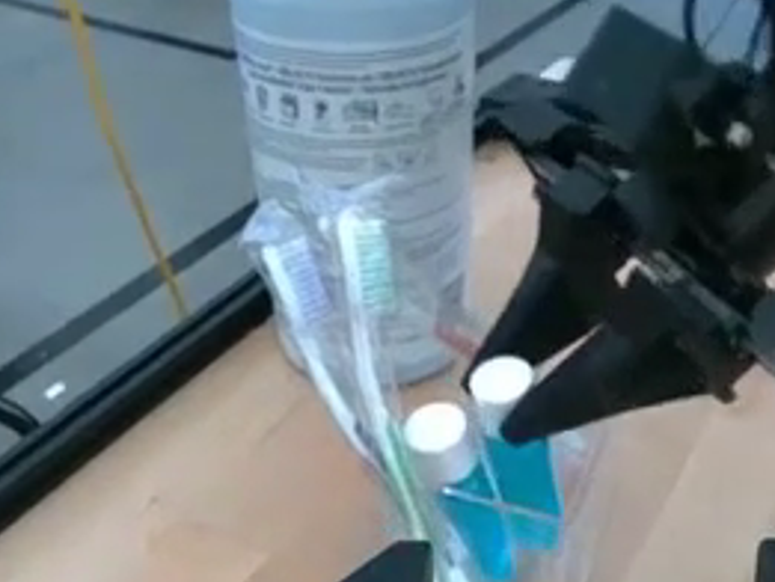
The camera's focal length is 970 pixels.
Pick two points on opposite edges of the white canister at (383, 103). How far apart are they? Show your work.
Actual size ≈ 9.8 cm
Edge pixels: (244, 103), (470, 103)
Apparent size = 470 - 244 = 226 px
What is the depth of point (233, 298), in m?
0.54
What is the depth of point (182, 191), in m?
2.43
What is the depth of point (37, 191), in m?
2.43
